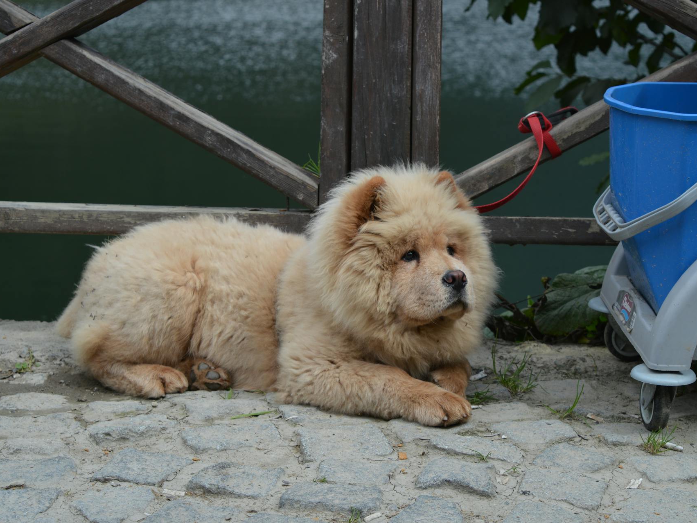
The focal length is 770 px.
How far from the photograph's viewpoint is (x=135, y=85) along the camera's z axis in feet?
13.7

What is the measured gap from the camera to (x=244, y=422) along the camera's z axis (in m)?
3.15

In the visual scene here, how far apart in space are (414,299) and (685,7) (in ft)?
7.50

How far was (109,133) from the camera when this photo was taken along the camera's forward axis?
11.5 metres

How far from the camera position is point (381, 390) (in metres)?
3.15

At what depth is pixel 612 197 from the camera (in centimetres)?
343

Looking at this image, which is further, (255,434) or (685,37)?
(685,37)

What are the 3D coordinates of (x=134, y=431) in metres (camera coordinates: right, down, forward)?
(-0.83, 0.66, 3.02)

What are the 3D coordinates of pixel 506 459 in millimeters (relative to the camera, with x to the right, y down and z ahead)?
(572, 715, 2784)

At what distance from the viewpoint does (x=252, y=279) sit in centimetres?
370

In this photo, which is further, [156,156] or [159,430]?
[156,156]

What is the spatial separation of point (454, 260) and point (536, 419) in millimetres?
746

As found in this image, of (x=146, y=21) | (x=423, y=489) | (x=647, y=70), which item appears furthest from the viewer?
(x=146, y=21)

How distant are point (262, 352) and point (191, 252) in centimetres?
61

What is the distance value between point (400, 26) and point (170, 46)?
1006 centimetres

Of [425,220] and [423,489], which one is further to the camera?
[425,220]

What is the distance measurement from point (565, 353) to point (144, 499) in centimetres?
257

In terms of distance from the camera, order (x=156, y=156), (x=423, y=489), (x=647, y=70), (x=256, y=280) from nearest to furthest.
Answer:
1. (x=423, y=489)
2. (x=256, y=280)
3. (x=647, y=70)
4. (x=156, y=156)

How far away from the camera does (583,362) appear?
13.3ft

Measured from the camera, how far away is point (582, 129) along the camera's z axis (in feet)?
13.6

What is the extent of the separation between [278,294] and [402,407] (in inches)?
34.2

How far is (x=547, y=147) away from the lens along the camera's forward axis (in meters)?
4.10

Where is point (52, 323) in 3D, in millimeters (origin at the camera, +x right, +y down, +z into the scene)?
(-1751, 368, 4591)
